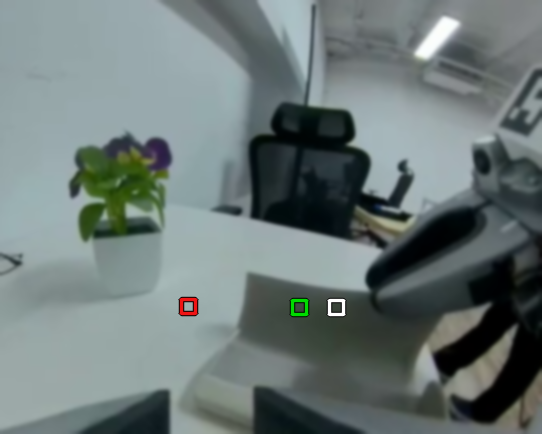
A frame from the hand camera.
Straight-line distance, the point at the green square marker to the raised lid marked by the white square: three centimetres.
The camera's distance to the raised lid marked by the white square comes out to seventeen centimetres.
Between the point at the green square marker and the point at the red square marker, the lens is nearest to the point at the green square marker.
